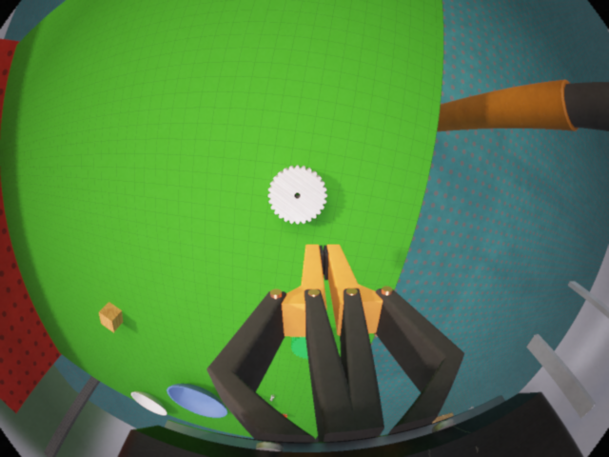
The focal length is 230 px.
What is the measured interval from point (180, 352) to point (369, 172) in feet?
1.25

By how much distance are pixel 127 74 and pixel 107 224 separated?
19.3cm

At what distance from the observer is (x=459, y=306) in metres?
1.08

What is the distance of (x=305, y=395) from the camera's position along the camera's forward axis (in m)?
0.33

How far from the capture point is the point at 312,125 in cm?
19.2

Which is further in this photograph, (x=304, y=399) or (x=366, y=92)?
(x=304, y=399)

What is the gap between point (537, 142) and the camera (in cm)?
74.9

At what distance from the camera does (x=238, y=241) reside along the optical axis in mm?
229

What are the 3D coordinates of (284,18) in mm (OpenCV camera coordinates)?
(-19, -206, 153)

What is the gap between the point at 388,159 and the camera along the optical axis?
20.1 cm

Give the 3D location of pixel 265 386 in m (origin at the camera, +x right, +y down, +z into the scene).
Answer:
(-0.066, 0.268, 0.317)

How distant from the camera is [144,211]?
21.7cm

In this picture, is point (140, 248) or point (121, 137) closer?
point (121, 137)

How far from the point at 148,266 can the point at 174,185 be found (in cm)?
11.8

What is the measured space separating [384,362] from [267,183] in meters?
1.46

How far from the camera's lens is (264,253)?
233 millimetres

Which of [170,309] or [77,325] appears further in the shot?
[77,325]
